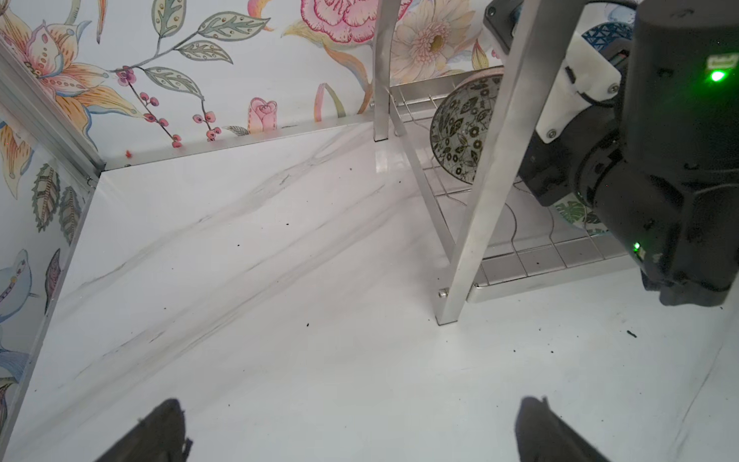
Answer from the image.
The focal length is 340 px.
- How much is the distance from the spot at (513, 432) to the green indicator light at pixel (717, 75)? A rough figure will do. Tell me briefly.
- Around 0.27 m.
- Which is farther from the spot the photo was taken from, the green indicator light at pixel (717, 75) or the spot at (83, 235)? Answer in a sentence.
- The spot at (83, 235) is further.
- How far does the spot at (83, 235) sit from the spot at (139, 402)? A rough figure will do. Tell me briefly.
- Looks like 0.23 m.
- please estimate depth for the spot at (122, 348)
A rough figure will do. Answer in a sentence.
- I'd say 0.33 m.
